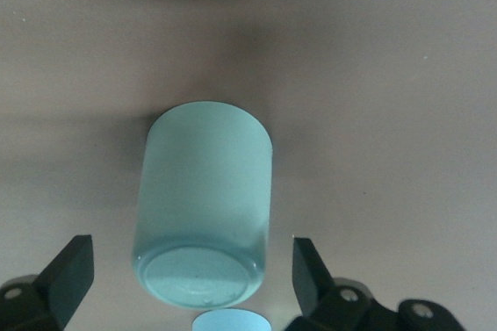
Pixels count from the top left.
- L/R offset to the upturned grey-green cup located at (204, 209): right: 0.2 in
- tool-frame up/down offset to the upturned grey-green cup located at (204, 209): up: 1.1 in
